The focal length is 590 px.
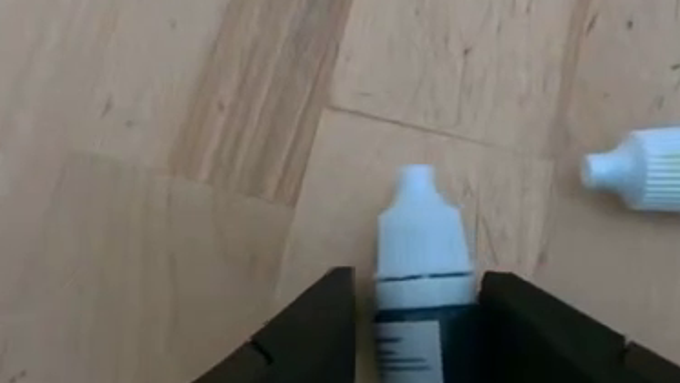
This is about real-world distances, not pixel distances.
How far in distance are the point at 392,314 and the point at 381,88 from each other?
4.5 centimetres

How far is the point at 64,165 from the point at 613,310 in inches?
4.29

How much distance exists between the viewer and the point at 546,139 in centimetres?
11.5

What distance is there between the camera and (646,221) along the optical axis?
0.366 ft

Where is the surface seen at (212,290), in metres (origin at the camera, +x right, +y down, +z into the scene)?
(-0.024, 0.019, 0.112)

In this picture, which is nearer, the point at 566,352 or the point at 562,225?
the point at 566,352

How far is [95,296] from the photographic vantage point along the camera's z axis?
11.2 centimetres

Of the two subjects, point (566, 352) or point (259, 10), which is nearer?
point (566, 352)

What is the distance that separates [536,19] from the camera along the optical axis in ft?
0.390

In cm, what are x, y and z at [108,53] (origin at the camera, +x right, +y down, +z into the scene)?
(-4.7, -2.8, 12.0)

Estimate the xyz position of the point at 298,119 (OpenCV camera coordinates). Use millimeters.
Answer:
(-8, -14, 117)

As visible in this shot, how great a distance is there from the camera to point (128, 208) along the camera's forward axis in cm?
11.5

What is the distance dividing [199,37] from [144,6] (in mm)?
13

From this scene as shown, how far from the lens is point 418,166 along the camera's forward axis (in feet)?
0.370

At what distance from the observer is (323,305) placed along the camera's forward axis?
0.087 meters

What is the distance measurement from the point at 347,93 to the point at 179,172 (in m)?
0.036

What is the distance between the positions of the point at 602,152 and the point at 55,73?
11.0 centimetres

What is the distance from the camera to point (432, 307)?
0.096 metres

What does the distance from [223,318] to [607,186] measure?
0.075 meters

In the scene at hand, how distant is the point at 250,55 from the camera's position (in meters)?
0.119
